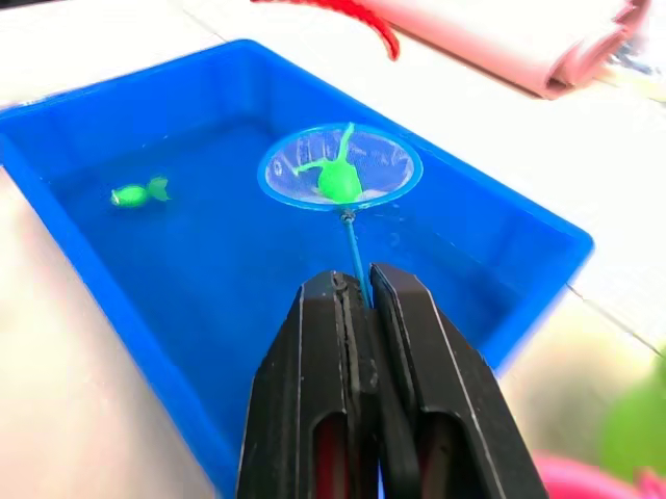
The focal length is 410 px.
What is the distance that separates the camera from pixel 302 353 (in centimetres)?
6.2

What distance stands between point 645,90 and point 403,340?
0.567m

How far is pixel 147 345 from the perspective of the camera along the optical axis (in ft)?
0.512

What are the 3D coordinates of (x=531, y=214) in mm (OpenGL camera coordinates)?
(105, 17, -216)

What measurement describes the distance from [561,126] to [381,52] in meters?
0.242

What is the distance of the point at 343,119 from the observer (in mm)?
277

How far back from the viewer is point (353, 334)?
0.221 feet

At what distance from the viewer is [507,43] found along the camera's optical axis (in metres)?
0.455

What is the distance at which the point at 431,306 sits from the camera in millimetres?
71

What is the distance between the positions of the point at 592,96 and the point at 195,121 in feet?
1.466

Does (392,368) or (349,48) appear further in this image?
(349,48)

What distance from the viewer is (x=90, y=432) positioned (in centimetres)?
20.3

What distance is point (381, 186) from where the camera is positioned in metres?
0.186

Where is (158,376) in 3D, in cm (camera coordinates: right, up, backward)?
(-6.4, -4.8, -14.8)

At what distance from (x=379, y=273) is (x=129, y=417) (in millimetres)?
190

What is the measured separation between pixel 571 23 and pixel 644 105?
0.126 metres

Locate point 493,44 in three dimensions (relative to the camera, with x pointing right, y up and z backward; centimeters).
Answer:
(18.4, 23.2, -46.4)

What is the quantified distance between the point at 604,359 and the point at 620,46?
0.452 meters

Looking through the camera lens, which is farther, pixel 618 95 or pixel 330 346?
pixel 618 95

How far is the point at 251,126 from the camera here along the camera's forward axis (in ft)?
1.158

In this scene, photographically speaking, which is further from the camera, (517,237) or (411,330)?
(517,237)

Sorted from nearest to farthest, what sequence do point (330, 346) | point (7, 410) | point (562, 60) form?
point (330, 346) < point (7, 410) < point (562, 60)

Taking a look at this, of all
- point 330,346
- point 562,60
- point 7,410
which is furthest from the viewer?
point 562,60
